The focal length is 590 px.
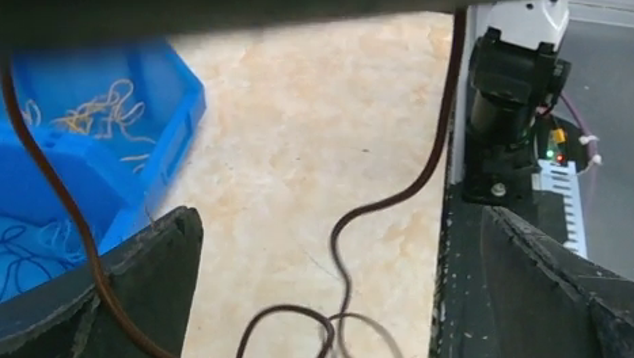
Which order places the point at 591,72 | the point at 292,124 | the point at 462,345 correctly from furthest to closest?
1. the point at 591,72
2. the point at 292,124
3. the point at 462,345

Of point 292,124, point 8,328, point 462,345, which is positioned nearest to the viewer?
point 8,328

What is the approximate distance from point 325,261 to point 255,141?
6.47 inches

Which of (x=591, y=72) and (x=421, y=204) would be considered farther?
(x=591, y=72)

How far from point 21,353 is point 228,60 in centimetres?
67.7

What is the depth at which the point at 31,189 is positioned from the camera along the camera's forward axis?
1.679 ft

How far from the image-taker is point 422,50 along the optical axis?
0.74 metres

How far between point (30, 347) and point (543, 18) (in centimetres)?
50.6

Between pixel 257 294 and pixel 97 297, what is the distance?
0.43 meters

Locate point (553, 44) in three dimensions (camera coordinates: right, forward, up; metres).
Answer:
(0.208, 0.502, 0.119)

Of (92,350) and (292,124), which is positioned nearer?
(92,350)

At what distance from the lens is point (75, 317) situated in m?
0.08

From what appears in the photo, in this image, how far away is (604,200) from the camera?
578 mm

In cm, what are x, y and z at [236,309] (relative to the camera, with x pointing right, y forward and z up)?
(-6.7, 50.4, -10.9)

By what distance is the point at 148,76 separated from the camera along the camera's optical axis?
59.3 centimetres

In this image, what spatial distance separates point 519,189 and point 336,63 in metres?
0.28

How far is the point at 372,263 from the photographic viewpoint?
21.05 inches

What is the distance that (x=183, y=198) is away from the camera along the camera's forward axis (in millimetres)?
578

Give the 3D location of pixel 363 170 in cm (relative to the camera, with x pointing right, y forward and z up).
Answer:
(4.8, 60.6, 1.0)

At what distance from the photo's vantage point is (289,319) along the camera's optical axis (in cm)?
49.8

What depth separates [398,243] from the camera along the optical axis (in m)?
0.55

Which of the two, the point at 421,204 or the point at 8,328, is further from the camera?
the point at 421,204

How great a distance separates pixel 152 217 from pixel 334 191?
17.5cm
